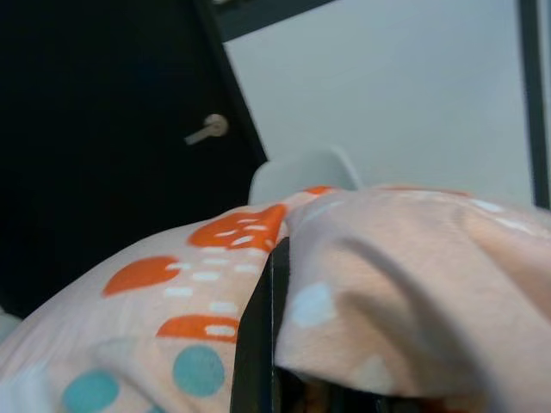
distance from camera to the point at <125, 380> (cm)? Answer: Around 7.1 cm.
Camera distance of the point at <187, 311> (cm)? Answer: Around 8.0 cm.
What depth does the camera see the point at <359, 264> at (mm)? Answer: Around 63 mm.
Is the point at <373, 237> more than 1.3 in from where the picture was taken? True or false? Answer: True.
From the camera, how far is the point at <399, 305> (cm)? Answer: Around 6.0 cm.
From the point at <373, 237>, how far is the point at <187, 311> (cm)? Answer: Around 4.6 cm.
